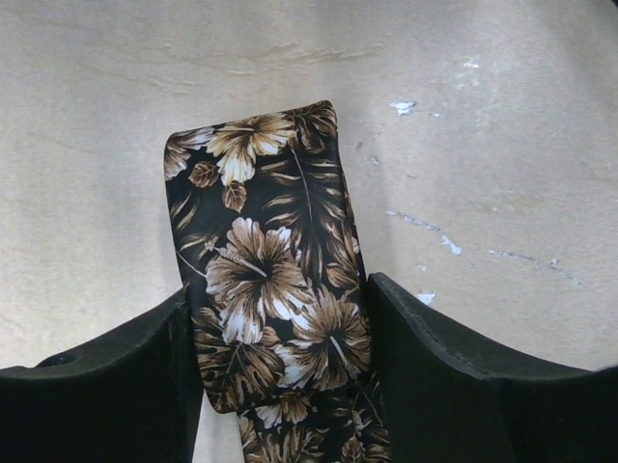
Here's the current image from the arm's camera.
Input: How far would the fingers have to move in a straight line to touch the fabric at (263, 224)? No need to be exact.
Output: 4 centimetres
